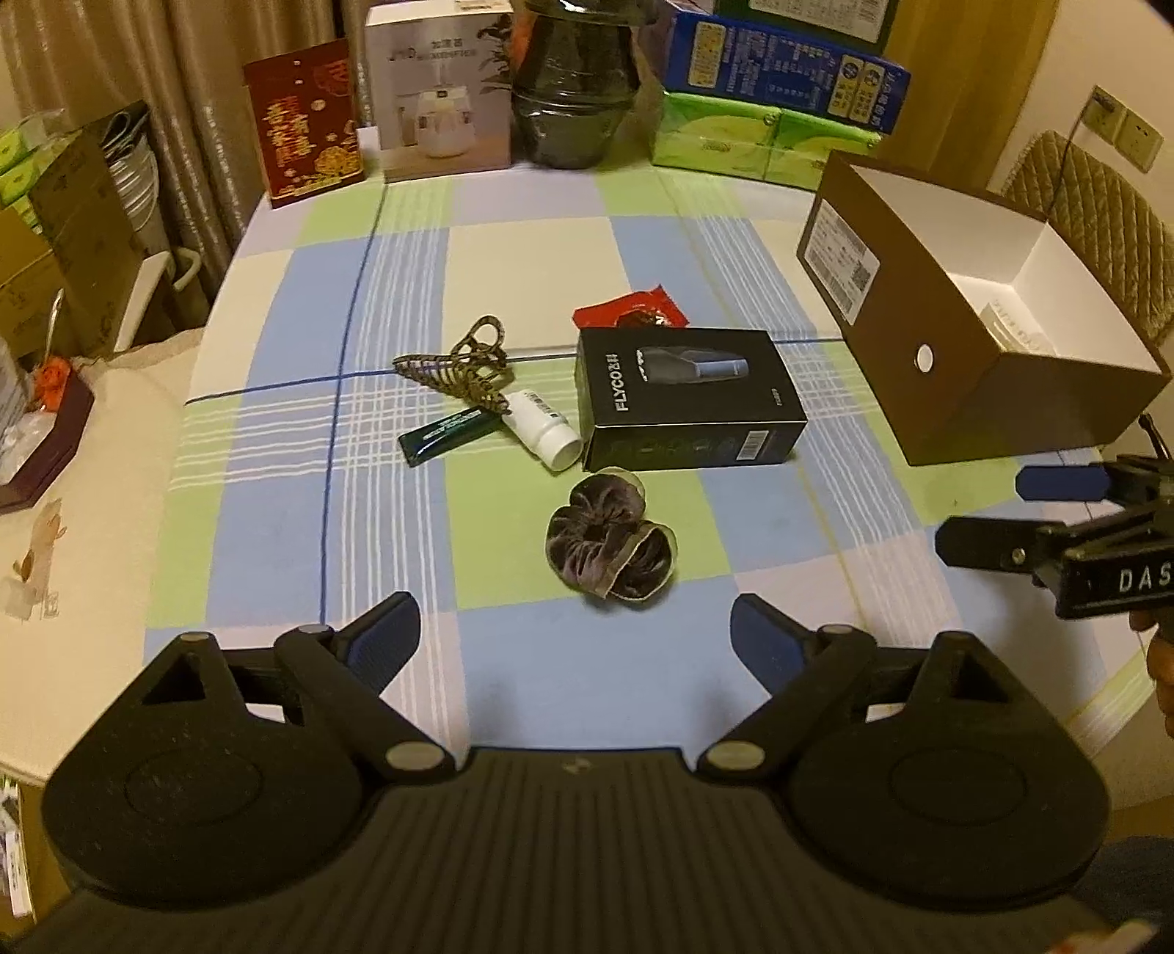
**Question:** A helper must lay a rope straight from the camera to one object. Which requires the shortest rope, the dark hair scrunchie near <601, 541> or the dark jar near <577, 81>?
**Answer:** the dark hair scrunchie

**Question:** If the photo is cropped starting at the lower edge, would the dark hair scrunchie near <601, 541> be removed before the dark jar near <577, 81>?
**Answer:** yes

